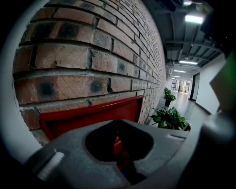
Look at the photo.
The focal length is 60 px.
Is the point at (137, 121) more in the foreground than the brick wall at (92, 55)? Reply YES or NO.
NO.
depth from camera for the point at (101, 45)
Approximately 11.7 centimetres.
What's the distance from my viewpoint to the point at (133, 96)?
Approximately 28.7 centimetres.
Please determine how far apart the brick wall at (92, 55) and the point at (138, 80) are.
Approximately 25.0 centimetres.
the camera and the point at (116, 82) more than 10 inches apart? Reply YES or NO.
NO.
